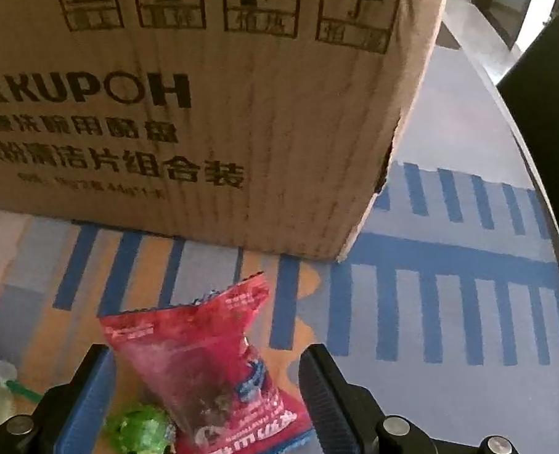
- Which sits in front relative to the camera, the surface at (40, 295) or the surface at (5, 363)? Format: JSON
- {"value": "surface at (5, 363)"}
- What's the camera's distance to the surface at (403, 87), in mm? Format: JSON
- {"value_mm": 91}
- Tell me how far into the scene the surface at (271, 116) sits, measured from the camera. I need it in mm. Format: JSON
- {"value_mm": 104}
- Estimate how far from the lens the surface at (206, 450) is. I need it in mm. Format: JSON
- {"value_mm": 107}
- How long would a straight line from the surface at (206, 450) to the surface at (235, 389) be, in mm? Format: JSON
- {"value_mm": 24}
